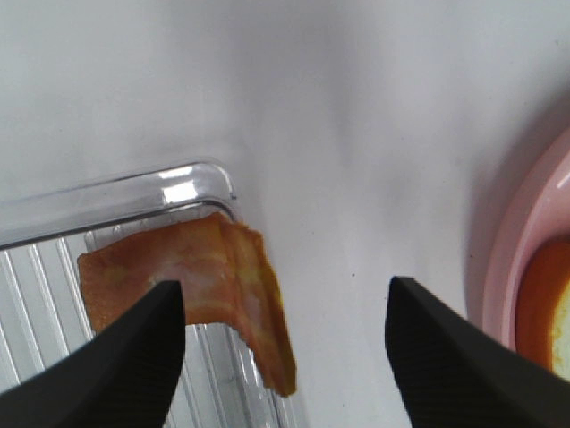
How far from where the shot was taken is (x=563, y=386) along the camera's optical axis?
71mm

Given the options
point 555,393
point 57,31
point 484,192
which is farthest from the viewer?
point 484,192

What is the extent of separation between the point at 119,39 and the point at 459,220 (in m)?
0.159

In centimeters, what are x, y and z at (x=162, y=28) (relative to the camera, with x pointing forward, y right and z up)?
(16.8, -4.7, 7.2)

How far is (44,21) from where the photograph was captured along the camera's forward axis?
6.42 inches

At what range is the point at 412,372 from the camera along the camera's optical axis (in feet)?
0.339

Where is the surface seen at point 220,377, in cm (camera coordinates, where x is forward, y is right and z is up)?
(19.5, -2.8, -7.0)

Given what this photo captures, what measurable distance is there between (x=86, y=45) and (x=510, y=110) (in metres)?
0.175

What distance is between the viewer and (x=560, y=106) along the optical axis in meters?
0.192

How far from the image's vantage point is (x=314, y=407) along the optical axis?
20.4 centimetres

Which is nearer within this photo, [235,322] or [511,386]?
[511,386]

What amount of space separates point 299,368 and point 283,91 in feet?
0.395

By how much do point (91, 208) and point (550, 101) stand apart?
19.8cm

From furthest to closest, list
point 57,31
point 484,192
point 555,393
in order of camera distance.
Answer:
point 484,192 > point 57,31 > point 555,393

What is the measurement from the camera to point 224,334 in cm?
19.2

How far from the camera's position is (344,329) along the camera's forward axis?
19.9cm

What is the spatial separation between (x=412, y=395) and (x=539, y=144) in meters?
0.142

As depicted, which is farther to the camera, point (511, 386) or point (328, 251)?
point (328, 251)

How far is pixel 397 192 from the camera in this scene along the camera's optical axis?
191 mm

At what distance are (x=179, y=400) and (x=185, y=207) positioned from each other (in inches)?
3.32

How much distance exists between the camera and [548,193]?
0.618 ft

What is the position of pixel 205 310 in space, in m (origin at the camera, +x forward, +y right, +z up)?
(0.182, -0.032, -0.039)

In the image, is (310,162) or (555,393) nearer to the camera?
(555,393)
